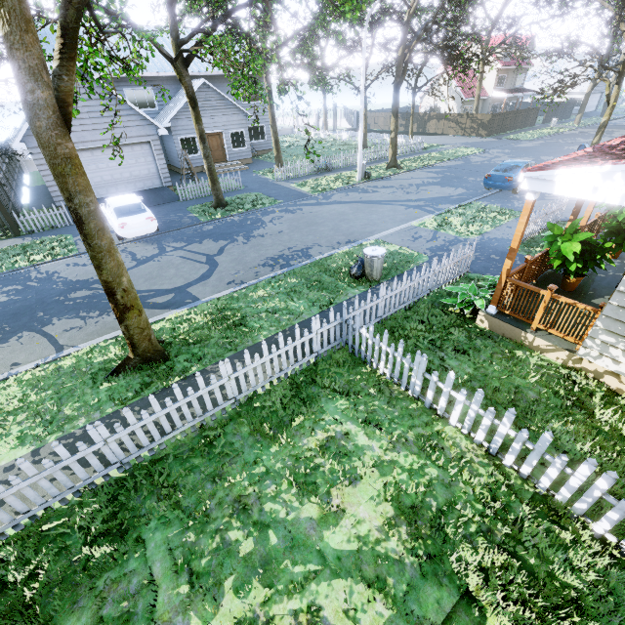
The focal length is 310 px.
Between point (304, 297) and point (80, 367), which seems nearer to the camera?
point (80, 367)

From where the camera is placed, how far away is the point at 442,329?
758cm

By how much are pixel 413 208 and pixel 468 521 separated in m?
14.4

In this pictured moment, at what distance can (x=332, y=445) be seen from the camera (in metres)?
5.22

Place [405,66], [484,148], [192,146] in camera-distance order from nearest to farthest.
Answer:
[405,66] → [192,146] → [484,148]

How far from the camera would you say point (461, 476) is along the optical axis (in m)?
4.70

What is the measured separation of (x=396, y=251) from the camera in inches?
456

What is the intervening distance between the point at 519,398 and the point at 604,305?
2.25 metres

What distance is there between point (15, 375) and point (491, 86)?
53.3 metres

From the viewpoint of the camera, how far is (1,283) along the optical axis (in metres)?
11.0

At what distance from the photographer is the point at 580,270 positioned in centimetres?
739

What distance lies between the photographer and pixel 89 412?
242 inches

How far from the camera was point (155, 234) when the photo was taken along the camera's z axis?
1434 centimetres

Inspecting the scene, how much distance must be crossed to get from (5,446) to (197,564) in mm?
4410

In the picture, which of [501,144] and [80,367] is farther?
[501,144]

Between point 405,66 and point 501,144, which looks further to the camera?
point 501,144

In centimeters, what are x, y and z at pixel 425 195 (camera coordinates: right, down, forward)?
(631, -653, 1748)

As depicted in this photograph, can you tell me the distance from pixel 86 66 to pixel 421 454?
34.4 feet

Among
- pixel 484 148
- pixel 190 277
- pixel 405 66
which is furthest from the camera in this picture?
pixel 484 148

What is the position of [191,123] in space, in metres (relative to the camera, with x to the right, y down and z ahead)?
(-8.77, -13.75, 22.73)

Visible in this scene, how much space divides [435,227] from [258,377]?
1058 cm

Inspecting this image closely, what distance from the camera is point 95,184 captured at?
672 inches

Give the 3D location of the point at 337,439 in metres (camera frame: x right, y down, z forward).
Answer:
(0.42, 2.16, 5.30)
